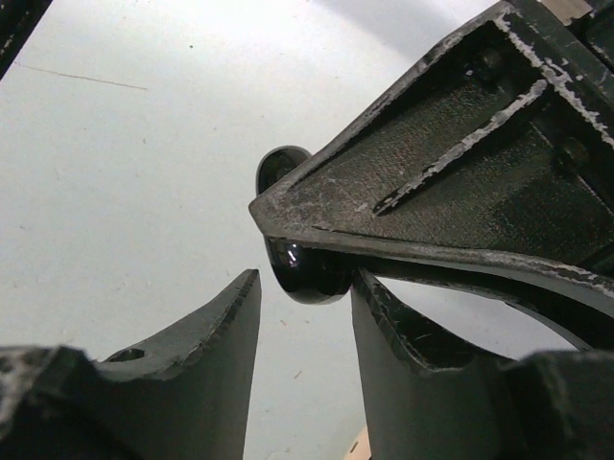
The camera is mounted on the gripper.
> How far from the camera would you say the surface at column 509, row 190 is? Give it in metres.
Approximately 0.101 m.
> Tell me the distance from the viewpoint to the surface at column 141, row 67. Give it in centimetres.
Maybe 27.4 cm.
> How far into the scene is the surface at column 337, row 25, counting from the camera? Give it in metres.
Roughly 0.330 m.
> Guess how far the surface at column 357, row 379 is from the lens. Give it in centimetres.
Approximately 30.0 cm.
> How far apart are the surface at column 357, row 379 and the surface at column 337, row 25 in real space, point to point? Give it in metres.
That's roughly 0.275 m.
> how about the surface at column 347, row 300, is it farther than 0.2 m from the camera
Yes
